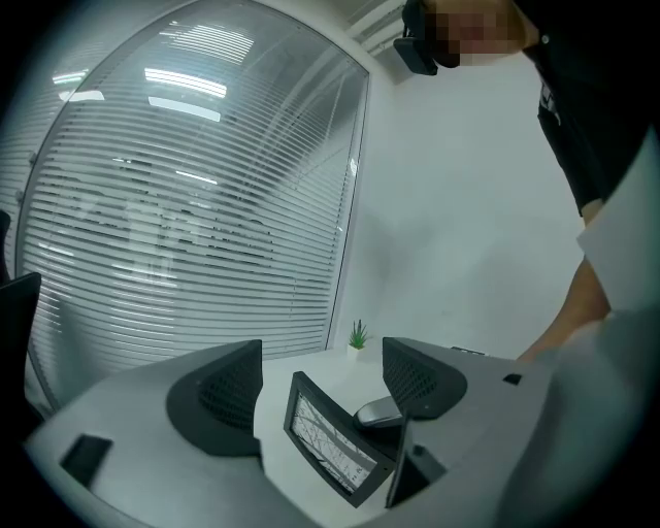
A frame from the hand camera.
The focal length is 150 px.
please estimate depth for the small green potted plant located at <358, 335>
I need it in centimeters. Write numbers in words.

fifty-two centimetres

please estimate depth for the plain white wall located at <464, 228>
I need it in centimeters. Write numbers in words.

forty-nine centimetres

please estimate depth for the spot at pixel <189, 234>
I need it in centimeters. Write numbers in words.

twenty-nine centimetres

